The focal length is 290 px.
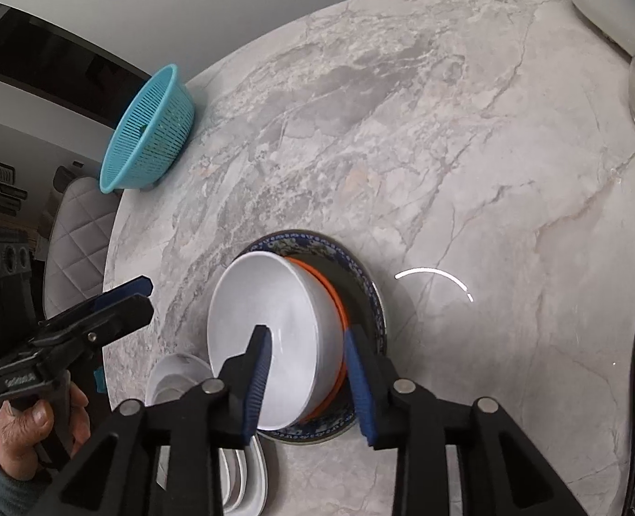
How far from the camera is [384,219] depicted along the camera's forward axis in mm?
218

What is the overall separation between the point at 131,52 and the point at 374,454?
1318 millimetres

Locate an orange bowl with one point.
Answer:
(338, 305)

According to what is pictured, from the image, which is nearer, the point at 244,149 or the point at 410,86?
the point at 410,86

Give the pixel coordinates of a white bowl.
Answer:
(273,325)

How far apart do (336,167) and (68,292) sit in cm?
82.9

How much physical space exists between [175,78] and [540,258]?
0.49 metres

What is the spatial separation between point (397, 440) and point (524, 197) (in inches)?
7.56

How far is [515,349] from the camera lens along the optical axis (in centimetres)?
14.9

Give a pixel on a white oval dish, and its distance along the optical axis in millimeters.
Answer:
(240,487), 194 millimeters

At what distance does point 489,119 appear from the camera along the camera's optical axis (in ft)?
0.61

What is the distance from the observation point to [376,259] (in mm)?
214

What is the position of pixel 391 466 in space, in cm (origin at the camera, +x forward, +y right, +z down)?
(16.9, 5.8, 15.8)

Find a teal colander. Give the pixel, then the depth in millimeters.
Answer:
(150, 130), 316 millimeters

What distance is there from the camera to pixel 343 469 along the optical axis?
18.5cm

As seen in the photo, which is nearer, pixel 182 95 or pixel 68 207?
pixel 182 95

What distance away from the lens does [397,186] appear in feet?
0.72

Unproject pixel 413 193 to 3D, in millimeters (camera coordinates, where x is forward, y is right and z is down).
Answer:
(210, 76, -50)

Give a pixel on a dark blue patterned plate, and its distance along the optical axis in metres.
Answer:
[361, 278], 0.159 metres

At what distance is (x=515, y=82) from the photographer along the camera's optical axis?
176mm

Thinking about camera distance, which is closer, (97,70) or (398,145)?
(398,145)

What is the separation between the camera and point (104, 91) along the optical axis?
231.1 cm
